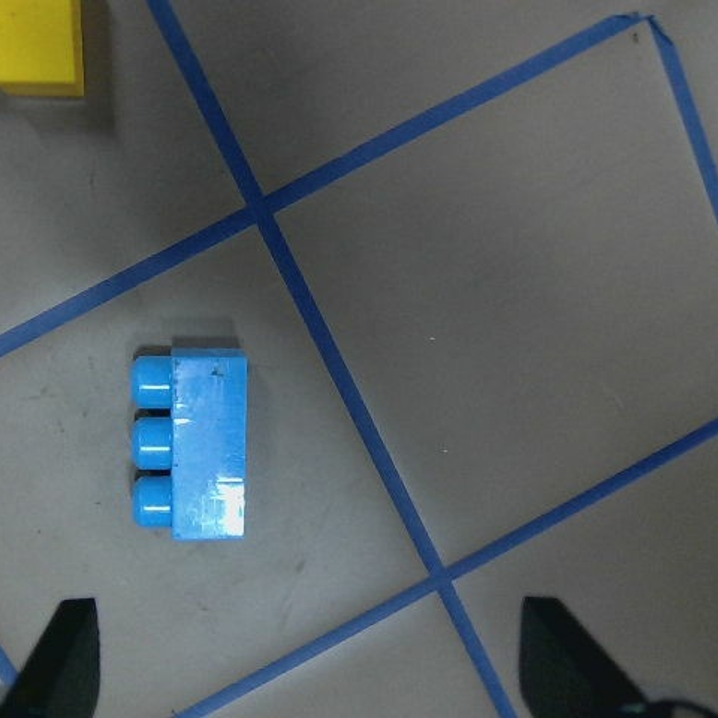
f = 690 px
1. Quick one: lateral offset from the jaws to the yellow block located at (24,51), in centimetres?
It comes to 11.8 cm to the left.
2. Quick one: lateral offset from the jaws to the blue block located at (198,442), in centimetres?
It comes to 4.4 cm to the left.
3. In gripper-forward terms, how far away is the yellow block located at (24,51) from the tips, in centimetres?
Approx. 16.7 cm.
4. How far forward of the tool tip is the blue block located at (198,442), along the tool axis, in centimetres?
Around 18.4 cm forward.
